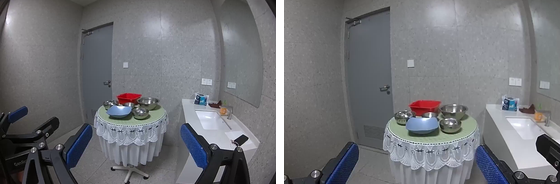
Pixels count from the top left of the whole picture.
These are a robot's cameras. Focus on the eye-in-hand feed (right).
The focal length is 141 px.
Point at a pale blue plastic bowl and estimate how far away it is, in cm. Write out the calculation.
Position in the image: (422, 125)
Edges: (405, 126), (438, 126)
Span in pixels = 438 - 405 = 33 px
Actual span ≈ 17.6 cm
Distance = focal length · actual span / span in pixels = 141 · 17.6 / 33 = 75.2 cm
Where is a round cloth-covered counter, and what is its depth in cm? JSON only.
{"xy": [432, 134], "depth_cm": 73.3}
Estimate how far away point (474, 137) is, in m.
0.717
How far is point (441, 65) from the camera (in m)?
1.506
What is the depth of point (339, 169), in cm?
7.3
